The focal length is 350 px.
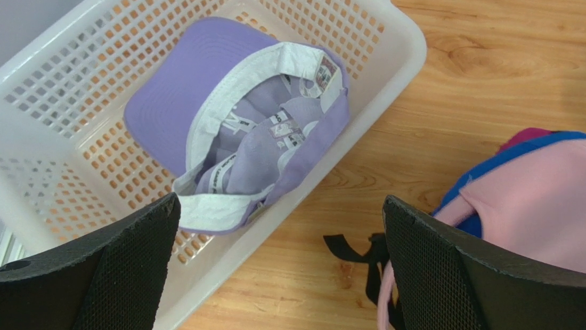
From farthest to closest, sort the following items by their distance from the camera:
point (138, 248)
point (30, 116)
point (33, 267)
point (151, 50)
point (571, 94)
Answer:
point (571, 94) → point (151, 50) → point (30, 116) → point (138, 248) → point (33, 267)

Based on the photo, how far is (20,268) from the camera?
0.07 metres

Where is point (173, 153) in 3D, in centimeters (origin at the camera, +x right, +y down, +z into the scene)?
(-12.0, -1.2, 34.2)

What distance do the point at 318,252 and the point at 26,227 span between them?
254 millimetres

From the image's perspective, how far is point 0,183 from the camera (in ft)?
0.87

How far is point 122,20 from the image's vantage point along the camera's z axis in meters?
0.33

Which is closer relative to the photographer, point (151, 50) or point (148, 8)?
point (148, 8)

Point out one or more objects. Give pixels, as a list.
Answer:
- white mesh basket (33, 101)
- lavender hat (249, 123)

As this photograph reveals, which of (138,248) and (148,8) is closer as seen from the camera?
(138,248)

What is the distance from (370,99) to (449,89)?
116 millimetres

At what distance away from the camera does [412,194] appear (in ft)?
1.23

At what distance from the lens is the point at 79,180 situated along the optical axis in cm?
35.0

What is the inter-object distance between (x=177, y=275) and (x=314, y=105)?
217 millimetres

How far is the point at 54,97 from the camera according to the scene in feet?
1.08

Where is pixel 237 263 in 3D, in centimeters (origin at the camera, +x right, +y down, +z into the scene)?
(-4.1, 7.2, 25.2)

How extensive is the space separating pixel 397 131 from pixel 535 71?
18.6cm

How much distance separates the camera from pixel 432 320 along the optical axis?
0.341ft

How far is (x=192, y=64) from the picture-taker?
1.254ft
